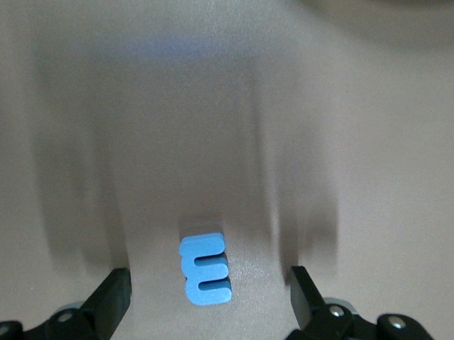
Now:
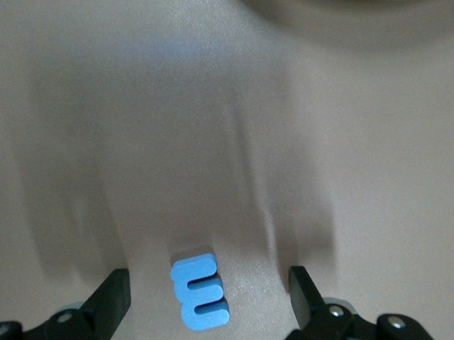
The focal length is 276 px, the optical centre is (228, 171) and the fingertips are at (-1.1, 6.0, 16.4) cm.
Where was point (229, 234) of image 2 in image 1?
[238, 216]
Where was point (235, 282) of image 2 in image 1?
[240, 263]
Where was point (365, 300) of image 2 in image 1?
[364, 294]
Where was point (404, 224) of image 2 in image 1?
[412, 224]
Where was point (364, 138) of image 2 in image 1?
[384, 136]
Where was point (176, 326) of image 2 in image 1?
[178, 302]
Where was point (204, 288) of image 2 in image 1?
[211, 265]
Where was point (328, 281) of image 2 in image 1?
[329, 272]
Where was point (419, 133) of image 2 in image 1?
[439, 136]
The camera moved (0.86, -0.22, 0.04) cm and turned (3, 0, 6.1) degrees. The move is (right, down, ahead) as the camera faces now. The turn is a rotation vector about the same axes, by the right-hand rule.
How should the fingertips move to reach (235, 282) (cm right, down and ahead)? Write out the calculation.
Match in image 1: (240, 263)
Lens distortion: small
Without the rotation = (240, 263) rotated by (-3, 0, -6.1) degrees = (251, 277)
Shift in x = 251 - 235 = 16 px
Pixels from centre = 251 - 228 = 23 px
Depth = (focal length * move right - pixels from centre * move ahead) / shift = (276 * 0.86 - 23 * 0.04) / 16 = (237.36 - 0.92) / 16 = 236.44 / 16 = 14.8 cm
Right of the camera = (x - centre x) * depth / focal length = (235 - 228) * 14.8 / 276 = 0.4 cm
Down from the camera = (y - centre y) * depth / focal length = (282 - 171) * 14.8 / 276 = 6.0 cm
Offset = (right, down, depth) - fingertips = (0.4, 6.0, 14.8) - (-1.1, 6.0, 16.4) = (1.5, 0.0, -1.6) cm
If I closed now, would that point be between the fingertips? yes
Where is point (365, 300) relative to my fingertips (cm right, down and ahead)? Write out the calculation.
Match in image 1: (364, 294)
Lens distortion: small
Without the rotation = (364, 294) rotated by (-3, 0, -6.1) degrees = (381, 296)
Shift in x = 381 - 365 = 16 px
Pixels from centre = 381 - 228 = 153 px
Depth = (focal length * move right - pixels from centre * move ahead) / shift = (276 * 0.86 - 153 * 0.04) / 16 = (237.36 - 6.12) / 16 = 231.24 / 16 = 14.5 cm
Right of the camera: about 7.4 cm
Down from the camera: about 6.9 cm
Offset = (right, down, depth) - fingertips = (7.4, 6.9, 14.5) - (-1.1, 6.0, 16.4) = (8.5, 0.9, -1.9) cm
If I closed now, would that point be between the fingertips? no
